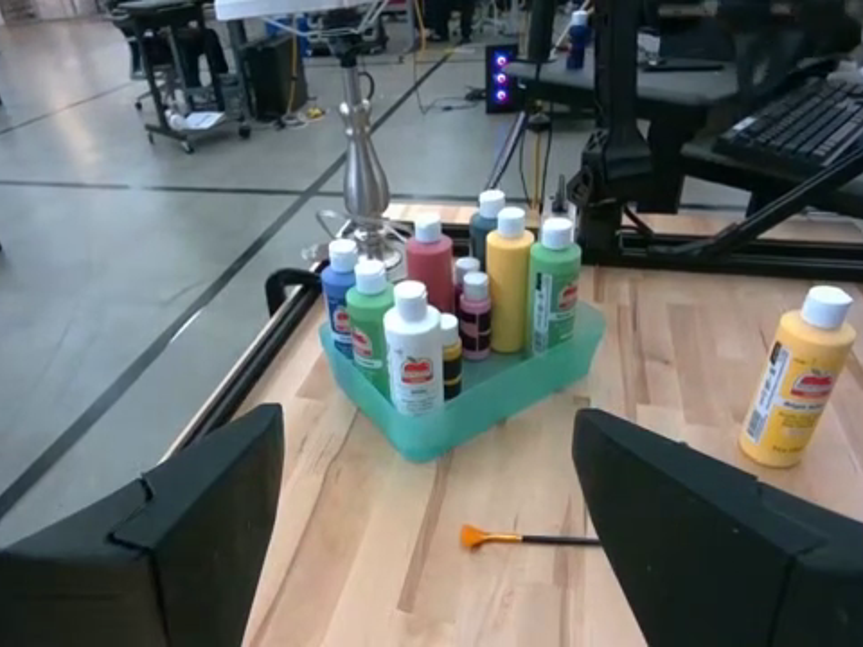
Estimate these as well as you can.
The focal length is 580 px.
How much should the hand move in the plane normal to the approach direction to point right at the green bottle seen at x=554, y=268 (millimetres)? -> Right by 146 mm; down by 72 mm
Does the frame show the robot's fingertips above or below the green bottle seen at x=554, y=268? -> Below
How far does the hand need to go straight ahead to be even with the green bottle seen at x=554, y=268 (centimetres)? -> 41.1 cm
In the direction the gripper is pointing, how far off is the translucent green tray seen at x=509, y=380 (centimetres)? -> 35.3 cm
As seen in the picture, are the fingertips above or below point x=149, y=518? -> Above
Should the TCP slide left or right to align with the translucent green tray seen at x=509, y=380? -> Right
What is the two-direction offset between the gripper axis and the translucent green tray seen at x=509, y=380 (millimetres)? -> Right by 100 mm; down by 155 mm
